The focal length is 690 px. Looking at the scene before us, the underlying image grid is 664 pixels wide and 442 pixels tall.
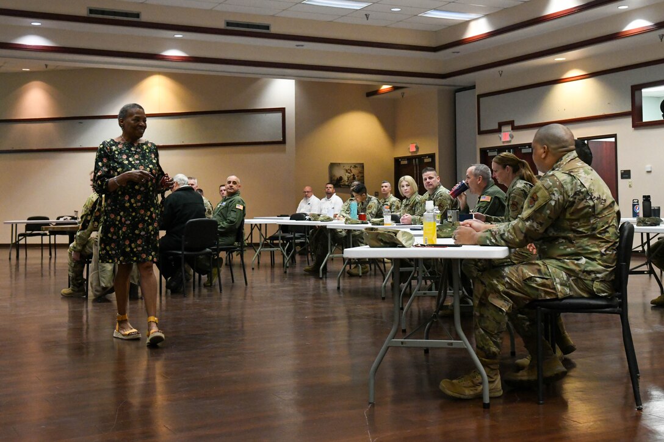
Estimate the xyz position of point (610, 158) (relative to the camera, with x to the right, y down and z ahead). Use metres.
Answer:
(4.47, -1.01, 11.12)

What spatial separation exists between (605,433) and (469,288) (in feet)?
8.04

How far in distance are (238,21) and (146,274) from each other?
7.47m

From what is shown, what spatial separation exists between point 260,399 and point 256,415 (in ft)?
0.79

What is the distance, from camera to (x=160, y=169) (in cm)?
449

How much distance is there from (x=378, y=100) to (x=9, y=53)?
799cm

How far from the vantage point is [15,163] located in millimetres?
15000

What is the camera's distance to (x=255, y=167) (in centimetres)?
1441

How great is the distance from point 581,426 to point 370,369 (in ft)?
4.22

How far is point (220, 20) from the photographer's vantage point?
36.0 ft

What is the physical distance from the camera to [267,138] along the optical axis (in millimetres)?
14336

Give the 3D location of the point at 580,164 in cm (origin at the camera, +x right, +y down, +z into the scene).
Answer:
(113, -26, 314)

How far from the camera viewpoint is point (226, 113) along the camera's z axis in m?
14.4

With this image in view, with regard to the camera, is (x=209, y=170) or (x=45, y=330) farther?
(x=209, y=170)

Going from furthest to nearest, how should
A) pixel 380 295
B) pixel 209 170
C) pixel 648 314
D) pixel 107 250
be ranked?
pixel 209 170, pixel 380 295, pixel 648 314, pixel 107 250

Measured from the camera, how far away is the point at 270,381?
3.52m

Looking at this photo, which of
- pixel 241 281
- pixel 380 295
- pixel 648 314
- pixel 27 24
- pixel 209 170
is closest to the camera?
pixel 648 314

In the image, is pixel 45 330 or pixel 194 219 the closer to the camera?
pixel 45 330

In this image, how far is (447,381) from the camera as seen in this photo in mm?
3215

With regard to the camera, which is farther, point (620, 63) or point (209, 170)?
point (209, 170)

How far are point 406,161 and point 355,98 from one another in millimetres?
1801

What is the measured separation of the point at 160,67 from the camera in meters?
11.3

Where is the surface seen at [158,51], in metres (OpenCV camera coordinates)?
(-2.75, -2.70, 11.03)
